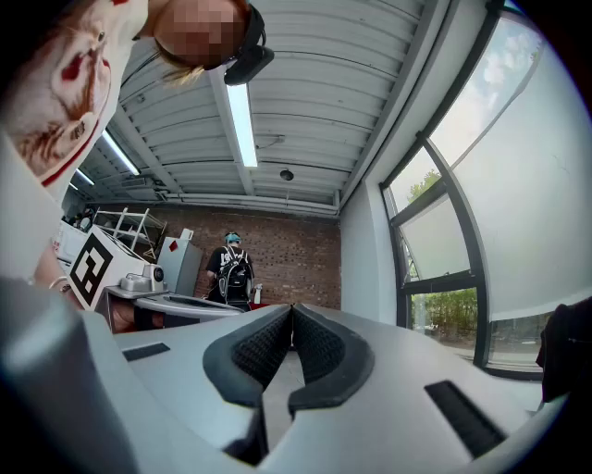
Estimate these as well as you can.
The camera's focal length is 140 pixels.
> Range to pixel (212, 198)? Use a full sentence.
Pixel (212, 198) sits 2.36 meters from the camera.
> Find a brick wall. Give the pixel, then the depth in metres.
(288, 260), 2.38 meters
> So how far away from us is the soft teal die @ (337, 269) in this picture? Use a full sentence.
This photo doesn't show any soft teal die.
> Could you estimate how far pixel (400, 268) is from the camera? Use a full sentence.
The range from the camera to pixel (400, 268) is 1.35 meters.
